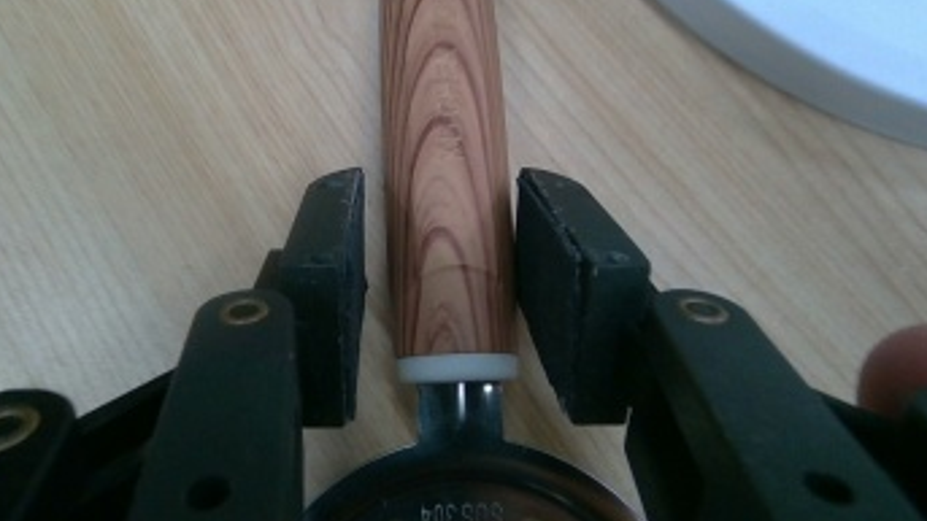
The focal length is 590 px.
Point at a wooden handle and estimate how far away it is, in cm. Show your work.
Pixel: (444, 139)
Edge pixels: (386, 118), (502, 114)
Size in pixels = √((502 − 386)² + (118 − 114)²) = 116 px
True size ≈ 1.9 cm
Distance from the camera = focal length × true size ÷ size in pixels = 590 × 1.9 ÷ 116 = 9.7 cm
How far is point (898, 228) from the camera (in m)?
0.114
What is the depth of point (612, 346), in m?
0.074
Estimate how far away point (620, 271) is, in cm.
7.0
